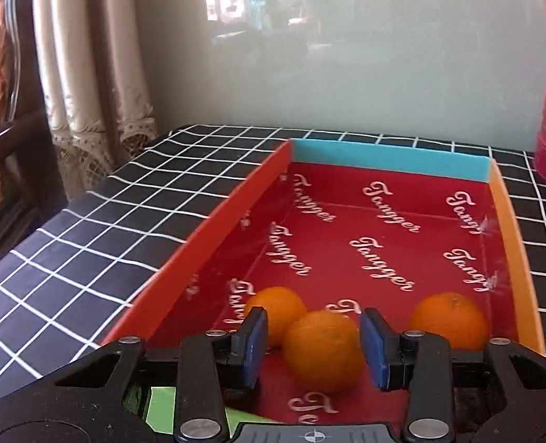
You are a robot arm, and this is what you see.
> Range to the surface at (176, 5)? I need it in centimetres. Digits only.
52.5
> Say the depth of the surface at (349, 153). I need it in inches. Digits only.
11.7
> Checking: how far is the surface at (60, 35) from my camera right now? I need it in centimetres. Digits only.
44.4
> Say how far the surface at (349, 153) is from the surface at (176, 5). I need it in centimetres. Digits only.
42.1
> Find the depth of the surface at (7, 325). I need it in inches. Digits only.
8.9
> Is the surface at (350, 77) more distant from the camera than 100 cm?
Nope
